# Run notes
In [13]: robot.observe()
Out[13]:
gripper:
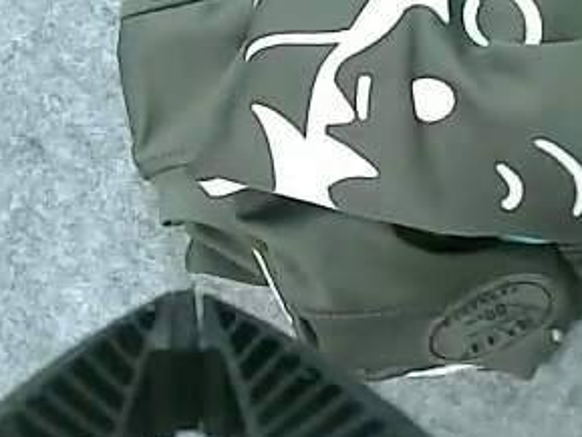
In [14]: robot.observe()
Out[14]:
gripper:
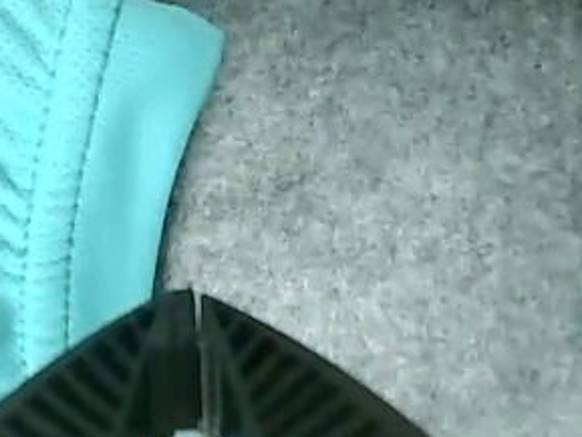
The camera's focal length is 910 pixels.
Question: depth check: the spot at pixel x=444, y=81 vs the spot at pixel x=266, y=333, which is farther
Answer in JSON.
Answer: {"answer": "spot at pixel x=444, y=81"}

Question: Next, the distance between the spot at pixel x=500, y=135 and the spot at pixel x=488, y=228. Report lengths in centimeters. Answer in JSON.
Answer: {"answer_cm": 1.9}

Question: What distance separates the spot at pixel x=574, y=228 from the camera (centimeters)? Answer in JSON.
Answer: {"answer_cm": 18.2}

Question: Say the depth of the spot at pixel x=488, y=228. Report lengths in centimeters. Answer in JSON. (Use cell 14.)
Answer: {"answer_cm": 18.2}

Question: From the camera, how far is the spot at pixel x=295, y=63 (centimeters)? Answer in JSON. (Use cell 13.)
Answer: {"answer_cm": 20.7}

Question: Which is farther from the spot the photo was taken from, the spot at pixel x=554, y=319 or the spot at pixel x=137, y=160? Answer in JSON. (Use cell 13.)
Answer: {"answer": "spot at pixel x=137, y=160"}

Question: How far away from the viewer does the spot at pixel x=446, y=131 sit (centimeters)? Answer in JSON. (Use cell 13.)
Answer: {"answer_cm": 18.7}

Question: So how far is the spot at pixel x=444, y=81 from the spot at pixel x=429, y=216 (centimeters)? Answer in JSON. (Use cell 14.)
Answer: {"answer_cm": 2.7}

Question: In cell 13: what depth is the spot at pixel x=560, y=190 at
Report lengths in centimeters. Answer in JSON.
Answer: {"answer_cm": 18.4}

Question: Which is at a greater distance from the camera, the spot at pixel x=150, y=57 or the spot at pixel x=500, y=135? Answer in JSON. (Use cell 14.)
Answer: {"answer": "spot at pixel x=500, y=135"}

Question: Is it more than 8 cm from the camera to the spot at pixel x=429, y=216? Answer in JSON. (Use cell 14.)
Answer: {"answer": true}

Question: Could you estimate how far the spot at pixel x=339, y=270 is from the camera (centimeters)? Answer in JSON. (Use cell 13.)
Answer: {"answer_cm": 22.3}

